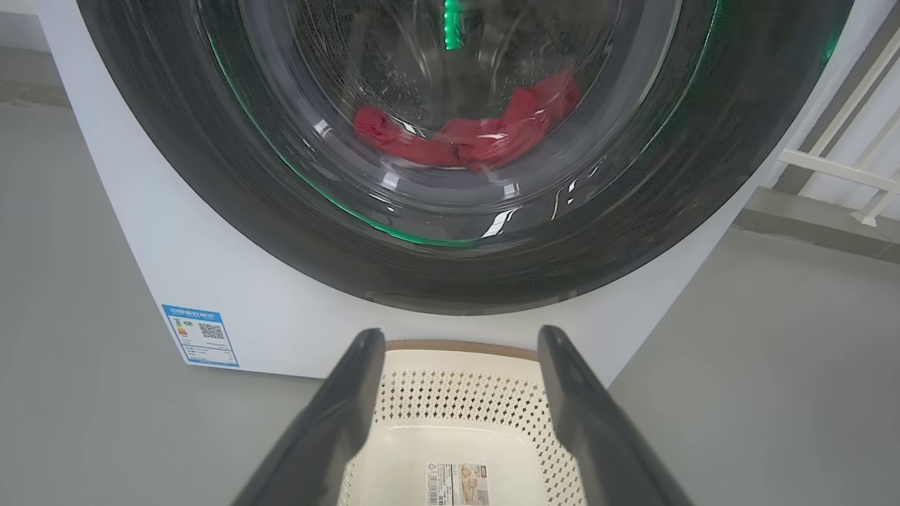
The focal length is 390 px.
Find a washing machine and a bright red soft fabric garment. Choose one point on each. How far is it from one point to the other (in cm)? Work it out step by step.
Washing machine: pixel (423, 168), depth ≈ 37.7 cm
Bright red soft fabric garment: pixel (479, 145), depth ≈ 37.5 cm
Gap in the image plane ≈ 5.9 cm
Depth gap = 37.7 - 37.5 = 0.2 cm
Straight-line distance = √(gap in the image plane² + depth gap²) = √(5.9² + 0.2²) = 5.9 cm
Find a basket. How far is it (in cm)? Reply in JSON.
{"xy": [462, 499], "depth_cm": 44.9}
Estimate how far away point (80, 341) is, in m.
0.520
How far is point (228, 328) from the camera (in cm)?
46.0
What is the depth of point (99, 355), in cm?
50.9
